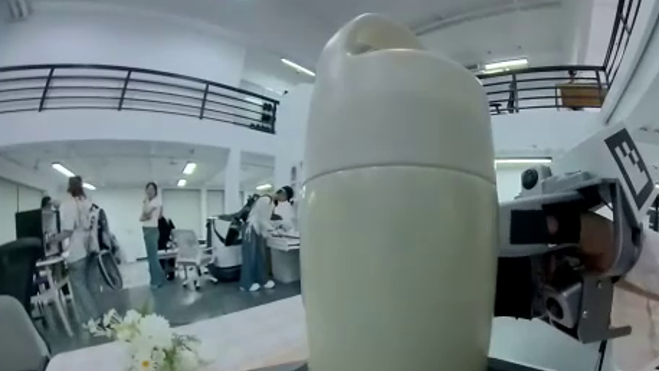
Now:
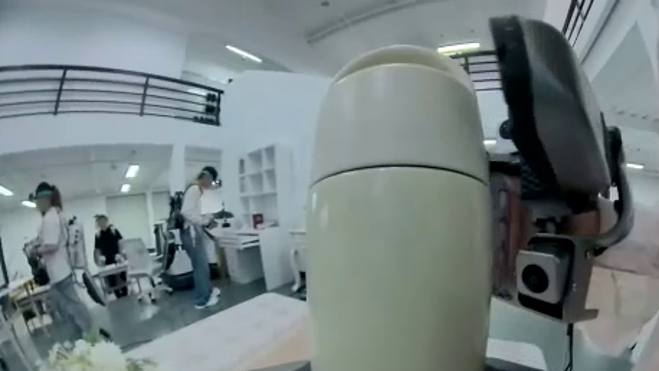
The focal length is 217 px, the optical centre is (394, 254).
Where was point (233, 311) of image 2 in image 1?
[276, 305]
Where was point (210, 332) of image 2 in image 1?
[252, 321]
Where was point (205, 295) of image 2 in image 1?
[247, 288]
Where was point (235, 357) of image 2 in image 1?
[272, 345]
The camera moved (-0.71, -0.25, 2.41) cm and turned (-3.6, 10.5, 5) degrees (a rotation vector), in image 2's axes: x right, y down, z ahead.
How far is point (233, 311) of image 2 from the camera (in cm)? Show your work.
Match in image 1: (276, 305)
Lens distortion: too large to triangulate
Depth by eye ≈ 48.0 cm
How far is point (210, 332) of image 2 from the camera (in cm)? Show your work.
Match in image 1: (252, 321)
Lens distortion: too large to triangulate
Depth by eye ≈ 37.4 cm
